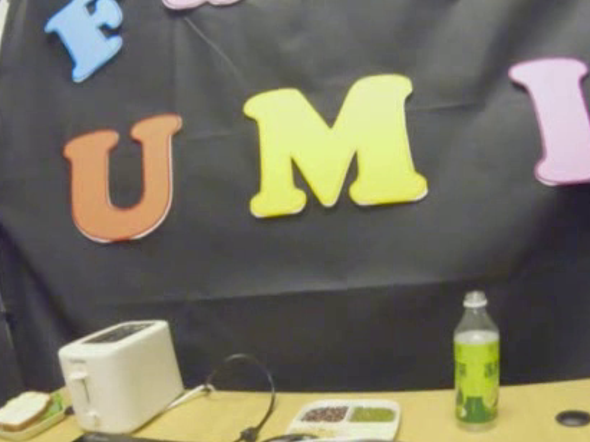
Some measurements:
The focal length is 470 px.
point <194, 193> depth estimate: 96 centimetres.
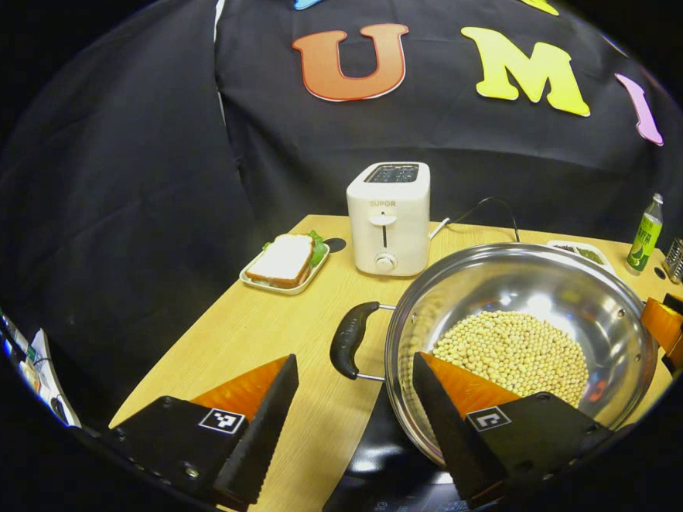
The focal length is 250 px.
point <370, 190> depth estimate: 32 centimetres.
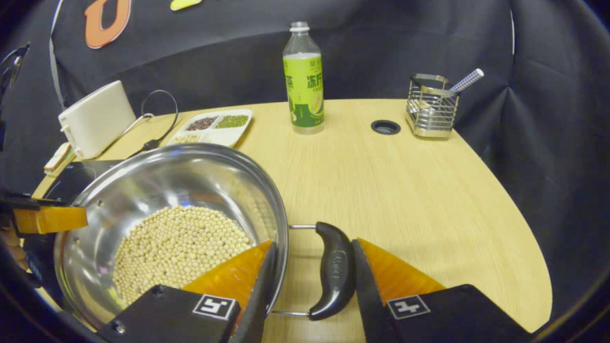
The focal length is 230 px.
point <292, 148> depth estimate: 36 centimetres.
